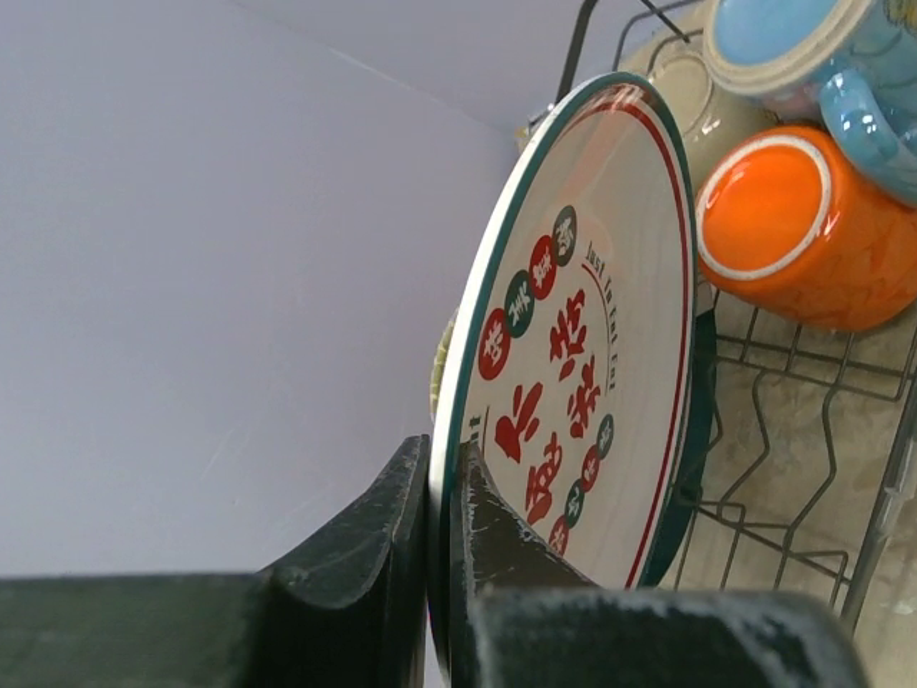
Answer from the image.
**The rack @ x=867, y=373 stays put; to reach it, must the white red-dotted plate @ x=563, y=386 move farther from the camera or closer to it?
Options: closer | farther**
farther

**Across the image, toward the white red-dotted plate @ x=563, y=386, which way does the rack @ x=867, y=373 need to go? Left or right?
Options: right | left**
left

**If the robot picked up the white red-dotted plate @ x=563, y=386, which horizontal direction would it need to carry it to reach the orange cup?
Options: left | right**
right

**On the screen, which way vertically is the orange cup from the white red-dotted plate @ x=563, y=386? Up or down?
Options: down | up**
up

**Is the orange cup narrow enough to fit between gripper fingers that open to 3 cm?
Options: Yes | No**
No

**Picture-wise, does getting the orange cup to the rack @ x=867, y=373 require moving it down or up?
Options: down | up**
down

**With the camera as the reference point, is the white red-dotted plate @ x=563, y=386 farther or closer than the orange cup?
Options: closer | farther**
closer

